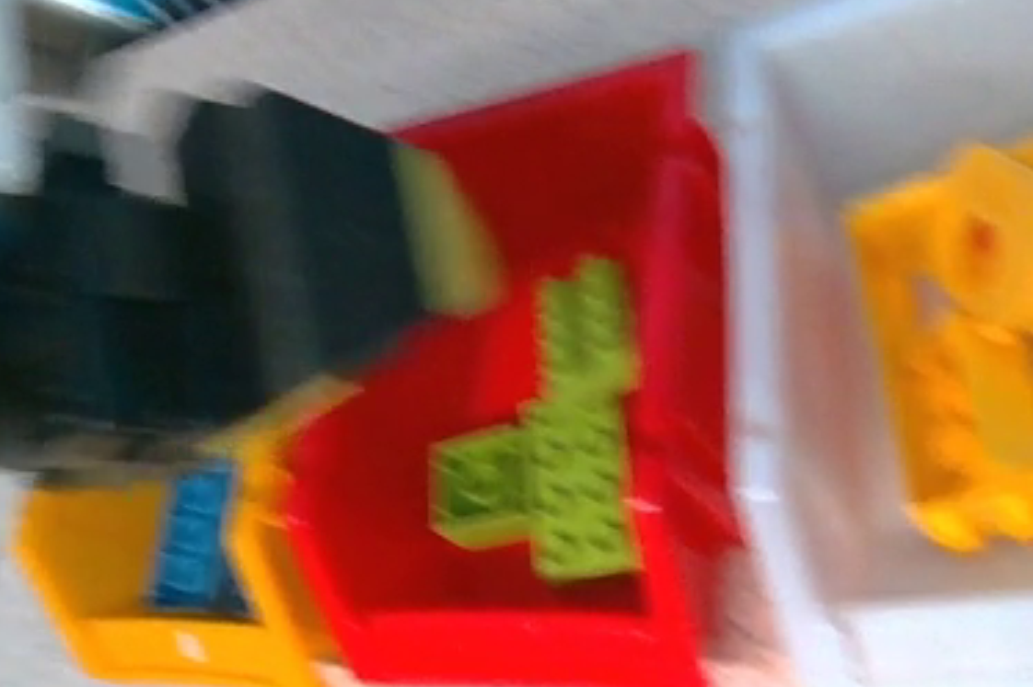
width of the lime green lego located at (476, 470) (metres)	0.03
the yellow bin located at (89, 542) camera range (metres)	0.41
